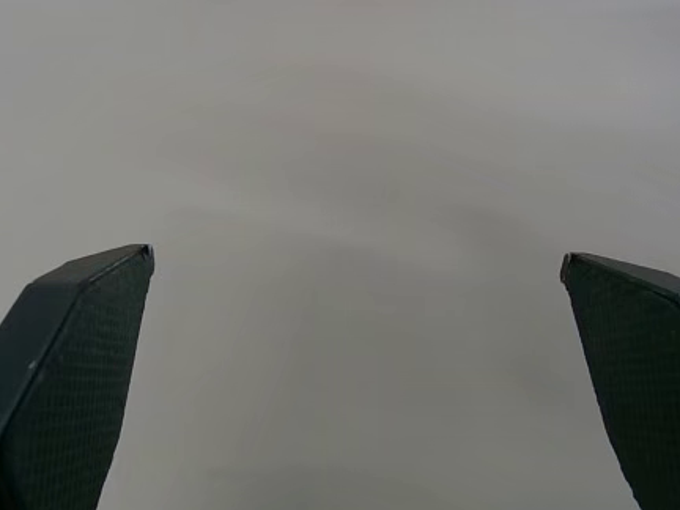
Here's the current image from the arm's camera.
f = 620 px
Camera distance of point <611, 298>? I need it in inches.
3.5

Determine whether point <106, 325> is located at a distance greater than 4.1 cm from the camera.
yes

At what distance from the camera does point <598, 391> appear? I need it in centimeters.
9.2

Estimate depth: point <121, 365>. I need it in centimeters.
8.6

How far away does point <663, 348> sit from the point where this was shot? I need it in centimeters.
7.6

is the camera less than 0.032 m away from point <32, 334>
no

